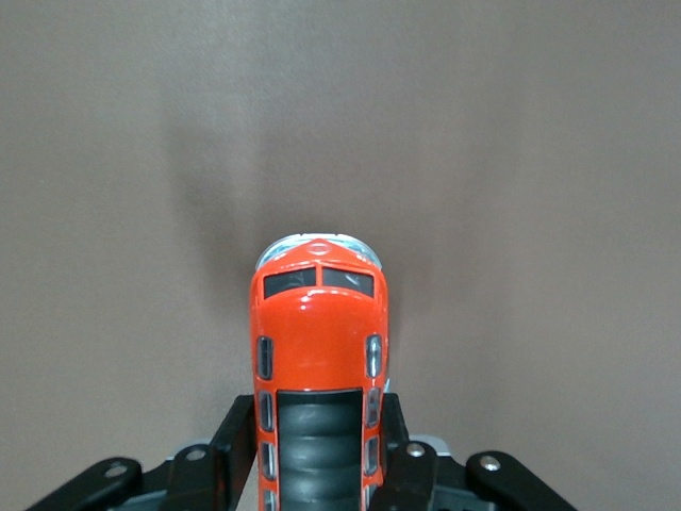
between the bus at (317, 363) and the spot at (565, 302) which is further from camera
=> spot at (565, 302)
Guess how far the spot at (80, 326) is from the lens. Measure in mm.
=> 170
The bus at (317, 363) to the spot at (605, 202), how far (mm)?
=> 144
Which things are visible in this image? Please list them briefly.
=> An orange toy vehicle, a black gripper, and a plain greyish-brown surface.
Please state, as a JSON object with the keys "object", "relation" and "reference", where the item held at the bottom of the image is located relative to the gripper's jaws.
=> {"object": "orange toy vehicle", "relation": "between", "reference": "black gripper jaws"}
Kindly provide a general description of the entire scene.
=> A glossy orange toy vehicle with a dark ribbed panel on its roof is held between the two black jaws of a gripper at the bottom of the image. The background is a plain greyish-brown surface with soft shadows and no other objects resting on it.
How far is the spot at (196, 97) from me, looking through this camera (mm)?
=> 158
